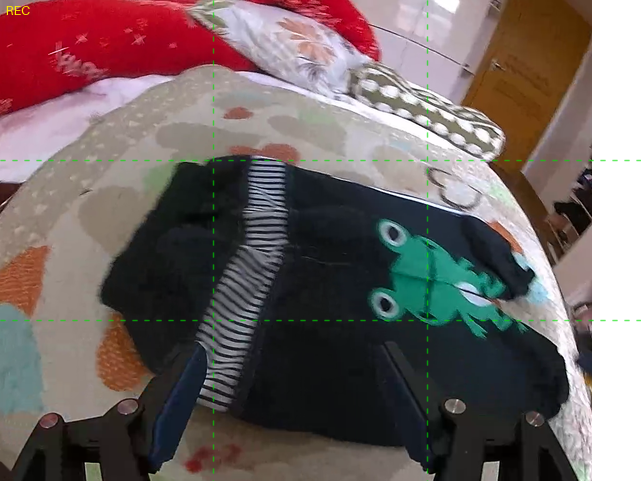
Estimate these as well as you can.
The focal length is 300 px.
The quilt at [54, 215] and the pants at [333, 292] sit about 29.2 cm from each other.
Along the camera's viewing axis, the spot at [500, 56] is 184.1 cm out.
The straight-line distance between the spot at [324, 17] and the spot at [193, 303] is 89.6 cm.
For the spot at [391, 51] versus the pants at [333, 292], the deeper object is the spot at [391, 51].
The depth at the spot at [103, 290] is 16.8 cm.
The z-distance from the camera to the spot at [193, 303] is 18.6 cm.
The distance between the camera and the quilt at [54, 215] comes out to 23.3 cm.
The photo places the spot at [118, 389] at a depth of 14.7 cm.
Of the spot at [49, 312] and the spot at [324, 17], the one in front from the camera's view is the spot at [49, 312].
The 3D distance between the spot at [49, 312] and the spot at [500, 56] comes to 321.7 cm.
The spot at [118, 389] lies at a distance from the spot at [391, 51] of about 227.2 cm.
